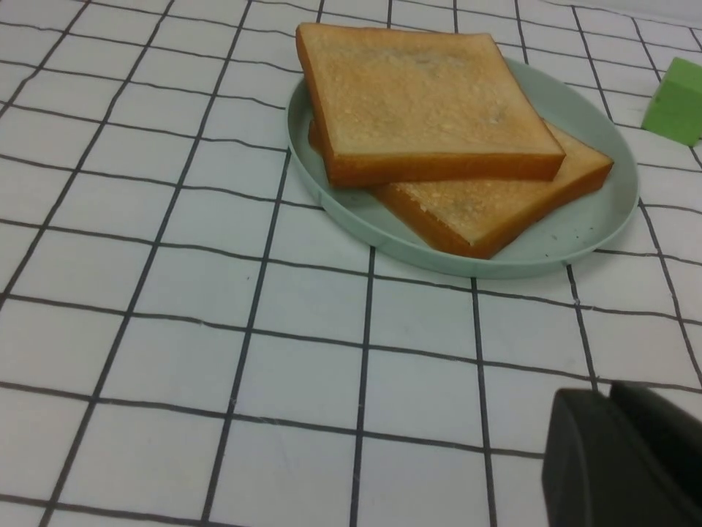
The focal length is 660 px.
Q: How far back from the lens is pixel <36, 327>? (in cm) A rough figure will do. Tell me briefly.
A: Its depth is about 25 cm.
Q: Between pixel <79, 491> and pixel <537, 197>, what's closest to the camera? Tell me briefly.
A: pixel <79, 491>
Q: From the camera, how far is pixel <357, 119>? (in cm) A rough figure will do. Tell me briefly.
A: 32 cm or so.
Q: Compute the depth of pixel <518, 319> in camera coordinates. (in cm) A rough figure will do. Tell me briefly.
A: 29 cm from the camera.
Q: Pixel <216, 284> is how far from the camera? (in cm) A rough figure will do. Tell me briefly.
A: Pixel <216, 284> sits about 28 cm away.
